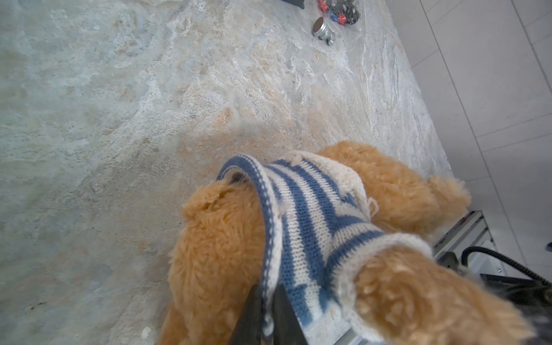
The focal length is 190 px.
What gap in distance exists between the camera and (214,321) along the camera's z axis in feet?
0.311

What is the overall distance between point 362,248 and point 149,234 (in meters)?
0.195

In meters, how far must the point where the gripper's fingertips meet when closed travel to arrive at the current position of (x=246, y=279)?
0.011

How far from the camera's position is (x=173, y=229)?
20.5cm

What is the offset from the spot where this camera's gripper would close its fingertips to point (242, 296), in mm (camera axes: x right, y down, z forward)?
(-11, 1, 1)

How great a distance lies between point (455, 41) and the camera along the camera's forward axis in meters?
0.483

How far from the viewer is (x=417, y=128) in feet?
1.535

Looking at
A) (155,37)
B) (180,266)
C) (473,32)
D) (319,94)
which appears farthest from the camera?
(473,32)

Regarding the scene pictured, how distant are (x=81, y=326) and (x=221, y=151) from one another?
19.8 cm

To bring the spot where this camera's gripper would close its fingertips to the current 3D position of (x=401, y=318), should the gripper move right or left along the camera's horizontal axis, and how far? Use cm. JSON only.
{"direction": "right", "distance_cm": 5.1}

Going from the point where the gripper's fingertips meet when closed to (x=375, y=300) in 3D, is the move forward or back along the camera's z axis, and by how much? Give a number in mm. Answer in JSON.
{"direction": "back", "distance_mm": 17}

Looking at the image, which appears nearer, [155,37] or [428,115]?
[155,37]

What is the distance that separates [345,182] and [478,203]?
2.157ft

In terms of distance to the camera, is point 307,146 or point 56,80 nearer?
point 56,80

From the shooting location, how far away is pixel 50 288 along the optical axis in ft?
0.518

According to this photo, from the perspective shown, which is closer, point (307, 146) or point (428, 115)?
point (307, 146)

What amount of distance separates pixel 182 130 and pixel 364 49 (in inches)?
17.45

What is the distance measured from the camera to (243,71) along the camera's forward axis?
283 millimetres

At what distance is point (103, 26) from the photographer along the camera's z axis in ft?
0.706

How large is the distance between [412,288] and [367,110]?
0.398 m

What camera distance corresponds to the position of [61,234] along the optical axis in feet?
0.550

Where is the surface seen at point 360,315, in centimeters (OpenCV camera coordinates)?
(3.9, 5.1, 8.0)

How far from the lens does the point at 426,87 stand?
0.547 meters

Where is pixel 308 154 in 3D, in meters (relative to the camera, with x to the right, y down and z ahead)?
(0.031, -0.020, 0.145)

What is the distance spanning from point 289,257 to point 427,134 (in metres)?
0.576

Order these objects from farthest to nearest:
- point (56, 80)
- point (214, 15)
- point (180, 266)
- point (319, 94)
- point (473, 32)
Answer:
point (473, 32) > point (319, 94) > point (214, 15) > point (56, 80) > point (180, 266)

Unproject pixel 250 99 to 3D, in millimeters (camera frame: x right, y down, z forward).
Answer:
(-23, -114, 279)
